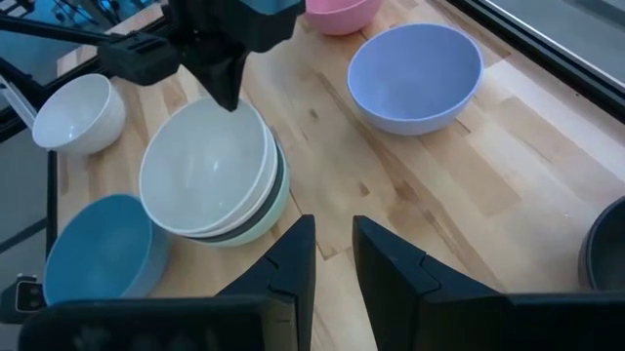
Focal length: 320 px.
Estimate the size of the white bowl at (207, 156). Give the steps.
Real span: about 14.8 cm
Opposite edges: (163, 226), (249, 106)
Span in pixels = sqrt((249 - 163)^2 + (226 - 106)^2) = 148 px
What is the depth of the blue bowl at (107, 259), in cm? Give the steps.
Real span: about 14.7 cm
Opposite edges: (51, 252), (168, 242)
Span in pixels = sqrt((168 - 51)^2 + (252 - 242)^2) = 117 px
Distance = focal length * real span / span in pixels = 320 * 14.7 / 117 = 40.2 cm
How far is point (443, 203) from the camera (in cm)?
35.7
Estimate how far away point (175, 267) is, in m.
0.412
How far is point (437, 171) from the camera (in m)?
0.376
